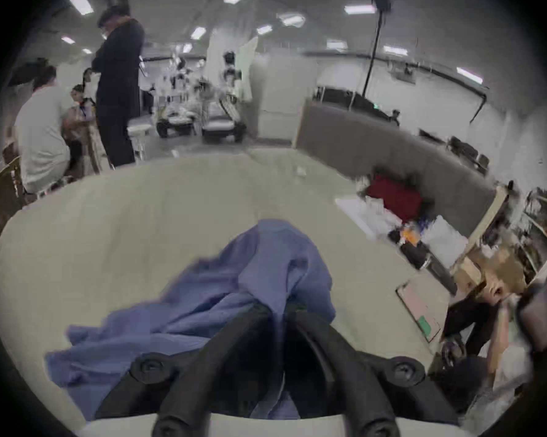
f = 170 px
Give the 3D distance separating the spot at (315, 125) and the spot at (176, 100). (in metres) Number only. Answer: 3.059
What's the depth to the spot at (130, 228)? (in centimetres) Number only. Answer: 33.8
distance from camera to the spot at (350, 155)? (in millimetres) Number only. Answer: 787
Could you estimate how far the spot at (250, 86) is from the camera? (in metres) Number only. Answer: 2.716
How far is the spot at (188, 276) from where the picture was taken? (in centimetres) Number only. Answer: 26.2
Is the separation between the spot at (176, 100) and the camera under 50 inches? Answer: no
